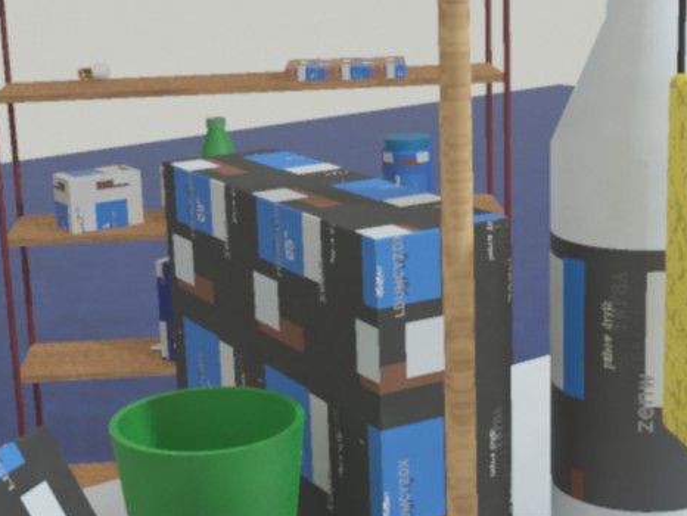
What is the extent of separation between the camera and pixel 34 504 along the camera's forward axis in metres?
0.382

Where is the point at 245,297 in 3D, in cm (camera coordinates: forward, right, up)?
(65.6, -4.4, -1.8)

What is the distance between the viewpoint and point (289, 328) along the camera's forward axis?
620 mm

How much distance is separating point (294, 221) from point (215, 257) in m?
0.088

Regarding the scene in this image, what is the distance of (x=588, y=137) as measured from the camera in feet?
1.858

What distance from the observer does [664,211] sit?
1.832 feet

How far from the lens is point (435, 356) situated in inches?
22.35

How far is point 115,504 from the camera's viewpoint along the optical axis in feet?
2.350

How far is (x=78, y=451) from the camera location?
7.975ft

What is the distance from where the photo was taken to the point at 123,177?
2.135 meters

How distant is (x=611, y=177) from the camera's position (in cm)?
56.1

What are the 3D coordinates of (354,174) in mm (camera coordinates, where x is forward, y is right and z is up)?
(669, 5, 38)

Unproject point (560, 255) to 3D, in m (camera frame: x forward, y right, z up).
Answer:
(0.589, 0.088, 0.001)
